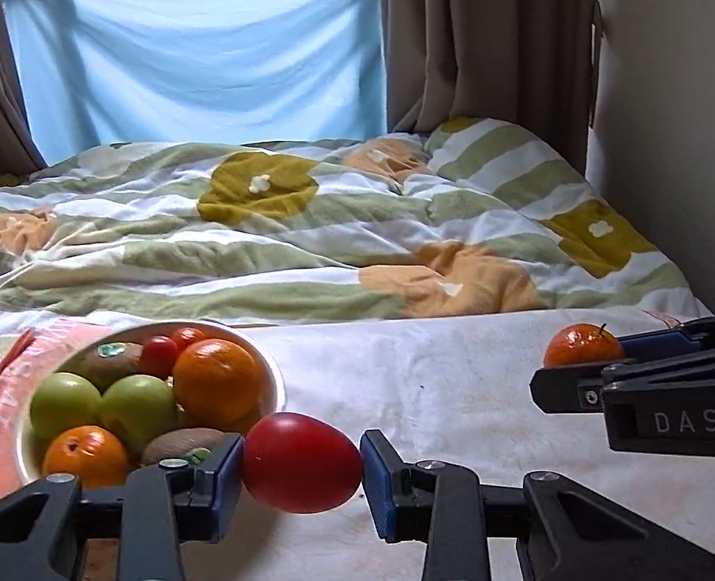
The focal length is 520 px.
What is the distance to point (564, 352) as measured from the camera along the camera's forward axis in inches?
7.92

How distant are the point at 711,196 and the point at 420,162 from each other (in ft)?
2.357

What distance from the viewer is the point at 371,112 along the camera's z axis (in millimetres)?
1566

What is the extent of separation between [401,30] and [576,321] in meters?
1.044

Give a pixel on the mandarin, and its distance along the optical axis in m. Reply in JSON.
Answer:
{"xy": [584, 343], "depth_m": 0.199}

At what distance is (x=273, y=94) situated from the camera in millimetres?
1500

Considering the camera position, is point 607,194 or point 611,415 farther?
point 607,194

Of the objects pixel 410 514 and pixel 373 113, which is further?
pixel 373 113

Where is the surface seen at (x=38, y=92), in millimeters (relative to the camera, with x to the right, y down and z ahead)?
(-1000, -663, 1349)

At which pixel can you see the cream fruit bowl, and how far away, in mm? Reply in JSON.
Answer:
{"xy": [274, 380], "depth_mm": 352}

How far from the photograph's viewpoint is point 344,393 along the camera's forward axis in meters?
0.389

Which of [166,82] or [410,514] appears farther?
[166,82]

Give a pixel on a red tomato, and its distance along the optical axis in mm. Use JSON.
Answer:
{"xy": [303, 461], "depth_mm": 129}

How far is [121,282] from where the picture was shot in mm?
846

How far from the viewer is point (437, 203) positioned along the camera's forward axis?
0.973m

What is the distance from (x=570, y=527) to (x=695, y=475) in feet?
1.094

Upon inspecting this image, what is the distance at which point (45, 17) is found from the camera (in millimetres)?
1242

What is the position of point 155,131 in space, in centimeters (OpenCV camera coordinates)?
(-62.9, -51.6, 150.3)

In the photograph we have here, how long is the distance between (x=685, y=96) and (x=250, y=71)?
120.2cm

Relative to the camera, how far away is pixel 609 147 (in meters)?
1.330
